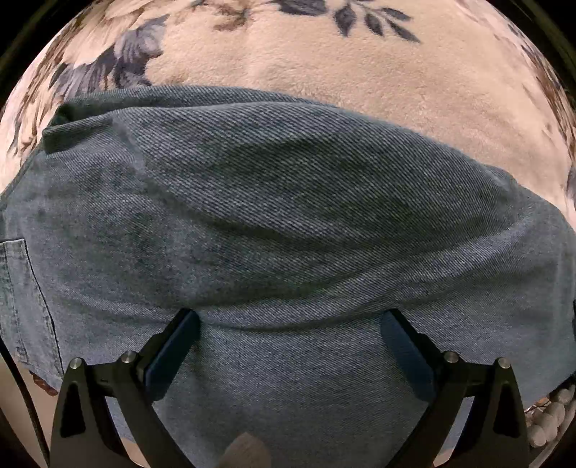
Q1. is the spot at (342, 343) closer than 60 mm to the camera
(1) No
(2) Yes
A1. 1

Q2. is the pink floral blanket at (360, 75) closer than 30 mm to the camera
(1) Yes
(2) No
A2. 2

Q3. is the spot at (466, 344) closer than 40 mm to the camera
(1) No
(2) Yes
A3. 1

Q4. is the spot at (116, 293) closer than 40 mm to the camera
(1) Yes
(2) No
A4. 2

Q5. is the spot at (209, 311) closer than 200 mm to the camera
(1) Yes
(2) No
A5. 1

